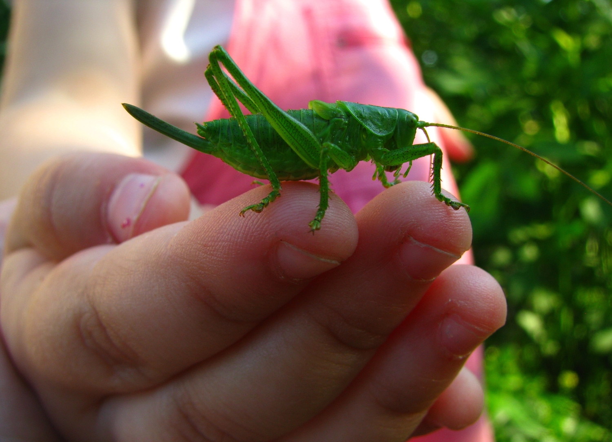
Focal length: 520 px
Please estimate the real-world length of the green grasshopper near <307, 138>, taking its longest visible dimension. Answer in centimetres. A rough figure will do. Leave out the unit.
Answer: 7
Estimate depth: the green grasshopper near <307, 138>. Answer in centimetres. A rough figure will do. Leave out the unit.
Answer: 7
